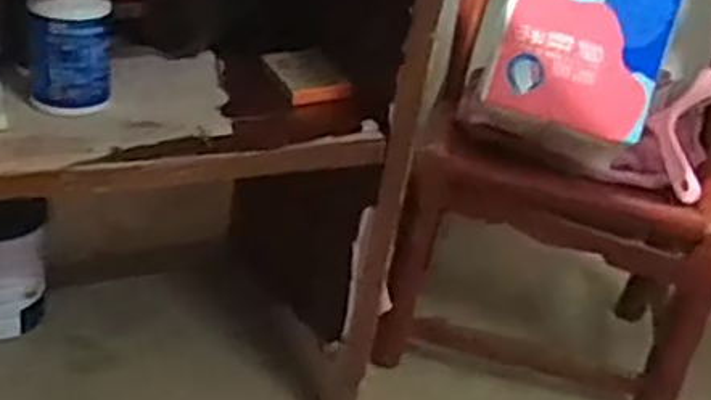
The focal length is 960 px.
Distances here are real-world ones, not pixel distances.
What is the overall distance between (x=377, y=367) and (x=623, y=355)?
0.338m

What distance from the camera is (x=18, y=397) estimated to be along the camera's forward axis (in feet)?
3.921

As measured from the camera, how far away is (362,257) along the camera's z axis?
100.7 centimetres

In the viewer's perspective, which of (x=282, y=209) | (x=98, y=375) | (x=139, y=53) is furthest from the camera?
(x=282, y=209)

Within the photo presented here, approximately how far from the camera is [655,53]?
3.410 feet

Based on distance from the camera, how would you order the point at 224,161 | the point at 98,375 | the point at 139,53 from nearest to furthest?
the point at 224,161
the point at 139,53
the point at 98,375

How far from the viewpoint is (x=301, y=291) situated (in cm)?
127.8

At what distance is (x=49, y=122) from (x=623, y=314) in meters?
0.871

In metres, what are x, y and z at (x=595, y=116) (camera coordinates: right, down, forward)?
(0.259, -0.090, 1.054)

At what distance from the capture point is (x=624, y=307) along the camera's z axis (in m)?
1.377

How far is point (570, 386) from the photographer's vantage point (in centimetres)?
130.9

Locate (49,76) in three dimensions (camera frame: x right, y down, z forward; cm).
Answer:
(-27.5, -11.1, 84.4)

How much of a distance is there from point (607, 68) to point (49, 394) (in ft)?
2.578

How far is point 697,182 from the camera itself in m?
1.105

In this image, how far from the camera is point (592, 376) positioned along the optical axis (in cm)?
129.2

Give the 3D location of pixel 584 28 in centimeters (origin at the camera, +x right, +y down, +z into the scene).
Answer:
(24.4, -18.4, 104.4)

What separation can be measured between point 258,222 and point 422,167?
1.104ft

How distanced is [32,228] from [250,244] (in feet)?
1.046

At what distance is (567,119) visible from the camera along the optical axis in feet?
3.480

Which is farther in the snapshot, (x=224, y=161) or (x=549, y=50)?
(x=549, y=50)

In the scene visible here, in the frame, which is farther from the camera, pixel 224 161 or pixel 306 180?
pixel 306 180

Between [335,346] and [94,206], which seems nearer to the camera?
[335,346]

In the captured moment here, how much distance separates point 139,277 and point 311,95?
20.46 inches
